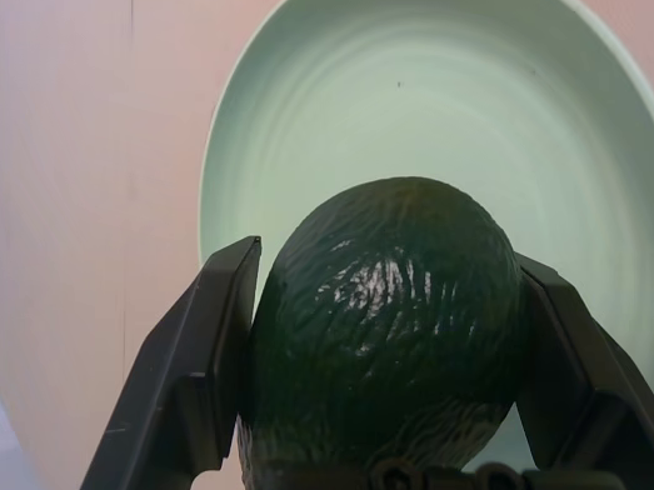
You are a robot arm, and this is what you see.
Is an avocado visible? yes
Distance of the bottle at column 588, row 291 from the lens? I don't see any bottle in this image.
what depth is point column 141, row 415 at 73 millimetres
